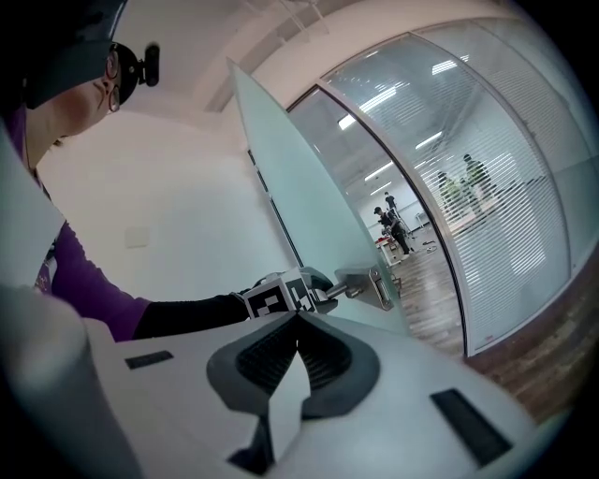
**Question:** How much distance separates the camera from point 403,198 (centimetres)? Just the number.
**Answer:** 507.4

**Question:** Say the depth of point 322,111. (Unit: centimetres) Just the number.
**Answer:** 233.7

**Question:** Estimate depth: point 394,145. (Unit: centimetres) Just the number.
**Answer:** 60.2

**Question:** Find how much deeper point 269,207 is than point 311,278 in this image. (Unit: centimetres) Just the number.
**Answer:** 84.3

**Question:** How far from the camera would you say point 265,224 is (centimetres)? Just the number.
**Answer:** 100.1

**Question:** What's the distance to point 349,149 from the camera position (centimetres)? Just the number.
**Answer:** 346.2

